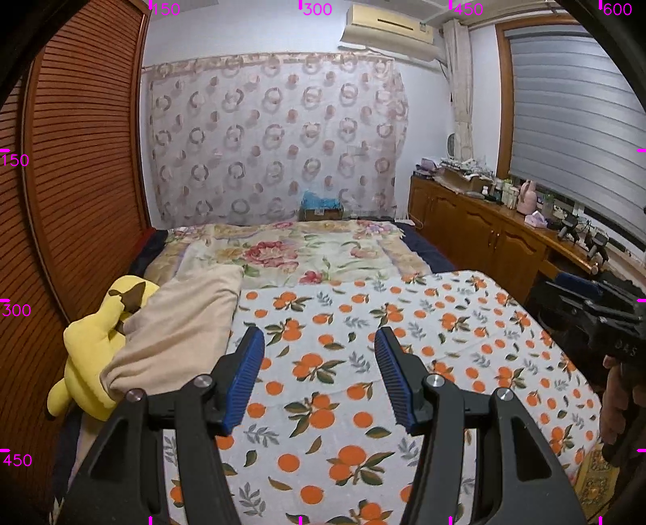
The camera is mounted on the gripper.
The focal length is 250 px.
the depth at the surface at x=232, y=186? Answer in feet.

6.3

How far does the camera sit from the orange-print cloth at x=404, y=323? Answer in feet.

1.2

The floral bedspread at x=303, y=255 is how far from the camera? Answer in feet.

3.8

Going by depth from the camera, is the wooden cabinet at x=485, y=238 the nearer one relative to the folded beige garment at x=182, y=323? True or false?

false

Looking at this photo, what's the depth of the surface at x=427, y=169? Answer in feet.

6.5

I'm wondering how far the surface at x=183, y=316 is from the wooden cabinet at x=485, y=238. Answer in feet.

5.5

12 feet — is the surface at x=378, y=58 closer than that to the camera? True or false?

true

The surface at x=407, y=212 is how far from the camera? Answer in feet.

7.8

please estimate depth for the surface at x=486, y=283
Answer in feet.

1.5

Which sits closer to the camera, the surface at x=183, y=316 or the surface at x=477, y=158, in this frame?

surface at x=183, y=316

